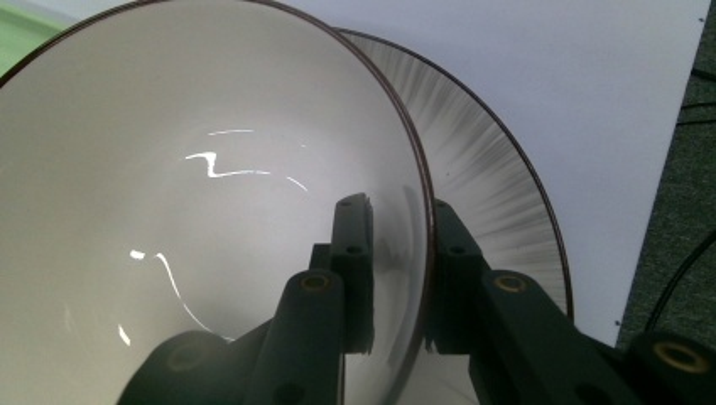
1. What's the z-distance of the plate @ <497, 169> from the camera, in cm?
12.0
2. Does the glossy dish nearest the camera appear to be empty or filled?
The glossy dish nearest the camera appears to be empty.
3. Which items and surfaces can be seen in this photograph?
The photograph shows a glossy bowl, a streaked dish with a dark rim, a dark gripper, a white surface, a green area, dark cables and a dark carpet-like floor.
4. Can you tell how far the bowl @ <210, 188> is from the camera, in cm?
13.7
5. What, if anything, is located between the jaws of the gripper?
The rim of a glossy, light-coloured bowl is between the gripper's jaws.
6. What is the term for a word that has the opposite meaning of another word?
A word that has the opposite meaning of another word is called an antonym.
